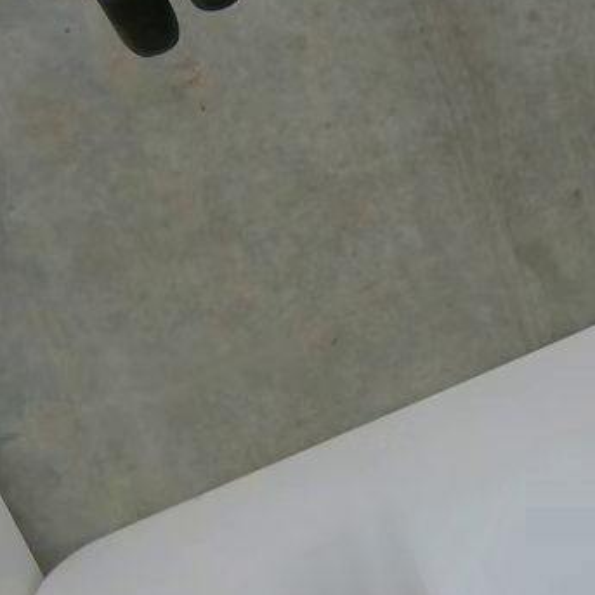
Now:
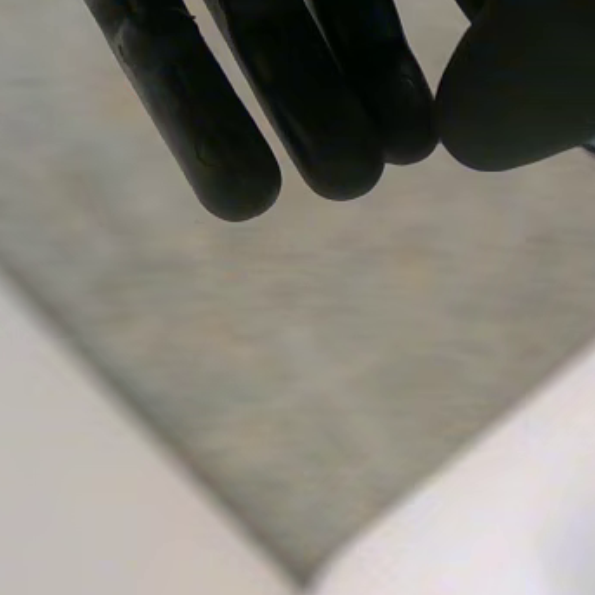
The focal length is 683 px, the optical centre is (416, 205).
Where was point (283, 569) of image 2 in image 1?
[31, 553]
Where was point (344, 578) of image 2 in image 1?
[85, 566]
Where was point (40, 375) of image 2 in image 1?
out of view
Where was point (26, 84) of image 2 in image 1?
out of view
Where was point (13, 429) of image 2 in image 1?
out of view
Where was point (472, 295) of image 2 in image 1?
[267, 365]
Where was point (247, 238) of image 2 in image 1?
[100, 268]
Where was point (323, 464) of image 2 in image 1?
[99, 467]
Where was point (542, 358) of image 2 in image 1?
[304, 427]
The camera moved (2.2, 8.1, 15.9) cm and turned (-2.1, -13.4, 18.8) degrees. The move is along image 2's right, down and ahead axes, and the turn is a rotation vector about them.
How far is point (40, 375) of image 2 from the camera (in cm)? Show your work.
Same point in image 1: out of view, so can't triangulate
Depth: about 52.4 cm
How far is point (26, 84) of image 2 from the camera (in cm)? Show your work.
Same point in image 1: out of view, so can't triangulate
Depth: about 54.6 cm
